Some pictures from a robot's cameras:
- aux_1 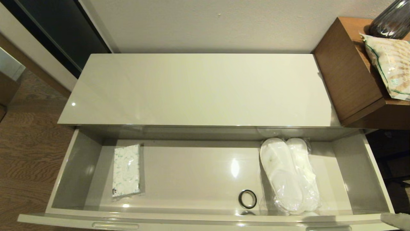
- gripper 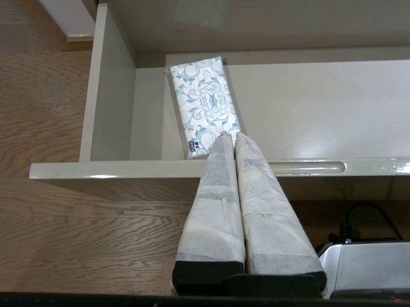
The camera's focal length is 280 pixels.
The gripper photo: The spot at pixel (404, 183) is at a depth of 13in.
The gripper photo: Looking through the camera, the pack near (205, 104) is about 21in away.
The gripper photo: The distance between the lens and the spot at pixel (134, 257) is 34in.
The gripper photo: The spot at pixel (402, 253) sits 23in from the camera.
